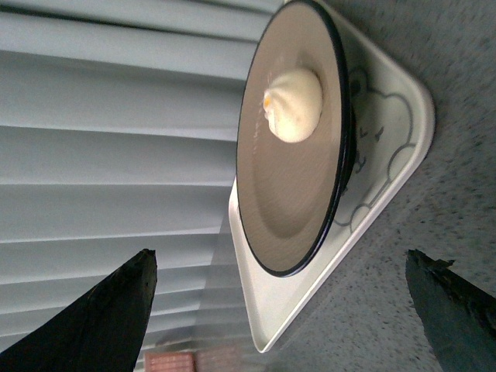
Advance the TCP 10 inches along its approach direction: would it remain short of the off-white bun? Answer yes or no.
No.

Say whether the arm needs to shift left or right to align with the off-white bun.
Right.

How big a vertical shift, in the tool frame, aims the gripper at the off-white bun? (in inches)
Up 0.6 inches.

